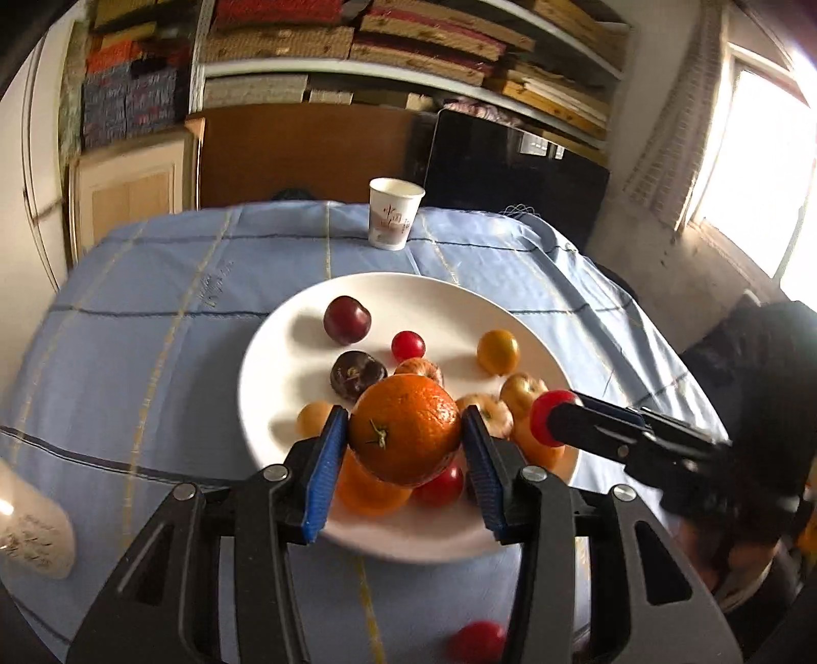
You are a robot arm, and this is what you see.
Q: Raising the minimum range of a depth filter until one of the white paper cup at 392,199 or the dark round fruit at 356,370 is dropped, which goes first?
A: the dark round fruit
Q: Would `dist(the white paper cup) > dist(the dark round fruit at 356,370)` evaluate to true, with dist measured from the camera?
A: yes
